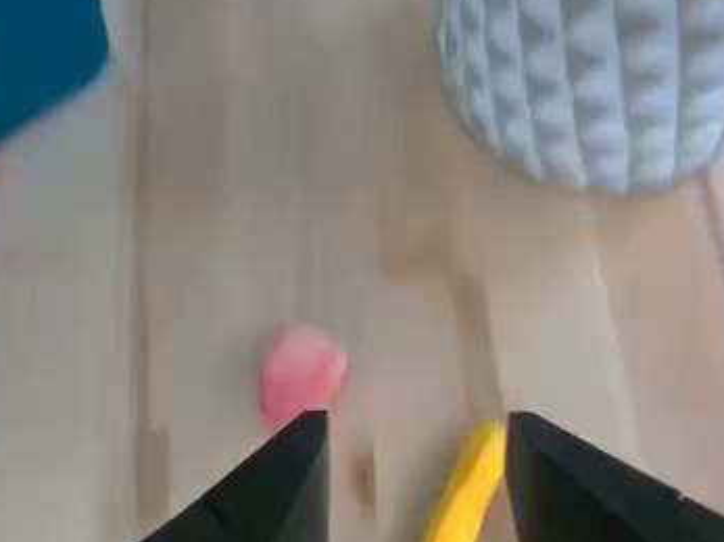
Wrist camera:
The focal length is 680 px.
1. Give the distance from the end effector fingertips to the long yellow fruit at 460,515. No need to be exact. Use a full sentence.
The long yellow fruit at 460,515 is located 0.10 m from the end effector's fingertips.
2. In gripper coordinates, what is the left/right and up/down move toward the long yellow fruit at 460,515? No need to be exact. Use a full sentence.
To line the gripper up with the long yellow fruit at 460,515 in its own frame, it should move 0.02 m right and 0.07 m down.
